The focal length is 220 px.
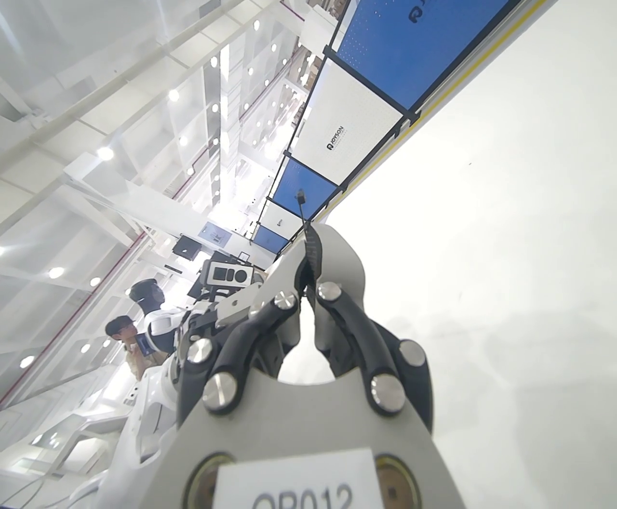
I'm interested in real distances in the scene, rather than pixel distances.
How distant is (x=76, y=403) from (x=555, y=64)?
6.42 meters

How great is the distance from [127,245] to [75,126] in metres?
2.24

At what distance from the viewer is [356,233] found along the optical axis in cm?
49.0

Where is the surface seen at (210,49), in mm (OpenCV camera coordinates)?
(-1777, -2984, 3382)

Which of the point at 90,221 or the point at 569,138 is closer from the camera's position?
the point at 569,138

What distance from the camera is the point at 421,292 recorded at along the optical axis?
24.3cm

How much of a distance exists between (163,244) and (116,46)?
3.09 m

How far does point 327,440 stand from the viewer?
0.05 metres

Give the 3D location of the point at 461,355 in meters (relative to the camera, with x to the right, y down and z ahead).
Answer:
(0.111, 0.095, 0.172)

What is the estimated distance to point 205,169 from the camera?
15.732 feet

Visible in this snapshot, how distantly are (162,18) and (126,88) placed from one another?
3.807 ft

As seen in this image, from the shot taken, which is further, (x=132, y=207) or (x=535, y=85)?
(x=132, y=207)

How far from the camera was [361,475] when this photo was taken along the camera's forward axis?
46mm

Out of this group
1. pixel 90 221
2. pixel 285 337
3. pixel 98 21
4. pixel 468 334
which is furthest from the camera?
pixel 90 221

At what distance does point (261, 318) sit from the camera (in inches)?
3.14

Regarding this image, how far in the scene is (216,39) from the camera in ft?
11.31

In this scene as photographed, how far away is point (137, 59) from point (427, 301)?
454.0cm

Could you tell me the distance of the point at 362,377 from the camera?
0.06 m

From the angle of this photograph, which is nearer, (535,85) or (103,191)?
(535,85)

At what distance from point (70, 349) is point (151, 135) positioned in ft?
12.75

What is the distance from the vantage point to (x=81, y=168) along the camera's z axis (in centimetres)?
245.3

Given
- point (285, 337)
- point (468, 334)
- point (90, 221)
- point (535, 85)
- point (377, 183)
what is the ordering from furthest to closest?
point (90, 221) → point (377, 183) → point (535, 85) → point (468, 334) → point (285, 337)

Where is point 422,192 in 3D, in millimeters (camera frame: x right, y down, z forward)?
(157, -74, 340)
